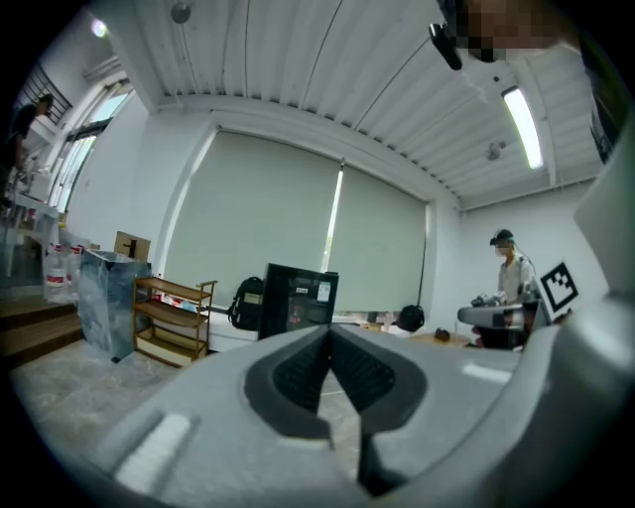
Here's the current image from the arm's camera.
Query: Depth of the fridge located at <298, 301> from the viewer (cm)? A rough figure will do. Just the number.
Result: 72
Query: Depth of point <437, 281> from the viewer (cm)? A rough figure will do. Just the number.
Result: 204
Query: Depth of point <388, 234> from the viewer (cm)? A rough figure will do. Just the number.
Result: 202
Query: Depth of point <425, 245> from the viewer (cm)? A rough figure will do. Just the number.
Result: 230
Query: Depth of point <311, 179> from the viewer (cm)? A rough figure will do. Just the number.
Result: 170
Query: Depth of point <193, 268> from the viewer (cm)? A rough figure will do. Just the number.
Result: 124
